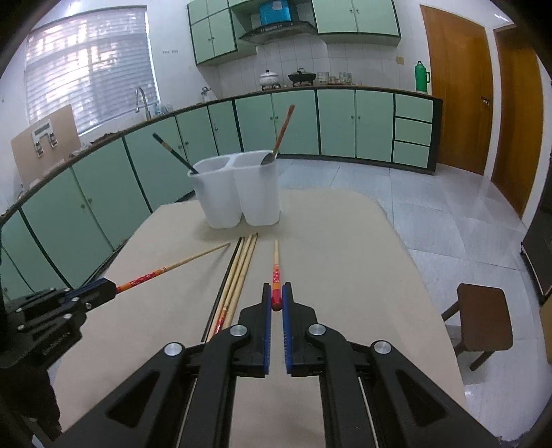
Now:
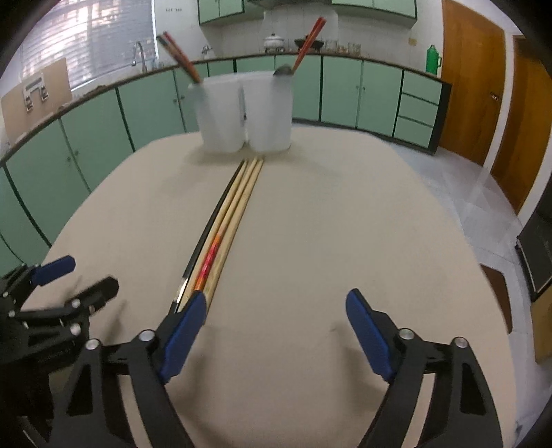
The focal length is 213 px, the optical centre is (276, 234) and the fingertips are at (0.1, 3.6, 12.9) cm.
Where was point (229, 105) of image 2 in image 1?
[224, 191]
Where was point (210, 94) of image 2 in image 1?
[206, 182]
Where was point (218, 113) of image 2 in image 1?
[215, 197]
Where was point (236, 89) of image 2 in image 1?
[228, 177]
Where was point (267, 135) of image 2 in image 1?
[259, 213]
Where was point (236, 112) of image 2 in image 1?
[231, 195]
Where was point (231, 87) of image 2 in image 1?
[224, 175]
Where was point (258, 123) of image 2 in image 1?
[250, 204]
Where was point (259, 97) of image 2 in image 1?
[249, 183]
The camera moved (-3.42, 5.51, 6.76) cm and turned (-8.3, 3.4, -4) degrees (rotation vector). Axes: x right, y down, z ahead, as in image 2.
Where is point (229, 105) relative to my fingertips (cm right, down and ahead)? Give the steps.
In image 1: (224, 191)
Lens distortion: too large to triangulate
Estimated depth ≈ 25.5 cm
Right of the camera ≈ -6.7 cm
Down from the camera ≈ -18.2 cm
Offset = (right, down, depth) - fingertips = (-6.7, -18.2, 25.5) - (0.1, 3.6, 12.9) = (-6.8, -21.8, 12.6) cm
Would closing now pinch that exact spot? no
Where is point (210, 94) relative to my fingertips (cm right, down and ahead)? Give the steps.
In image 1: (206, 182)
Lens distortion: too large to triangulate
Estimated depth ≈ 23.5 cm
Right of the camera ≈ -9.1 cm
Down from the camera ≈ -19.3 cm
Offset = (right, down, depth) - fingertips = (-9.1, -19.3, 23.5) - (0.1, 3.6, 12.9) = (-9.2, -22.9, 10.6) cm
Would closing now pinch that exact spot? no
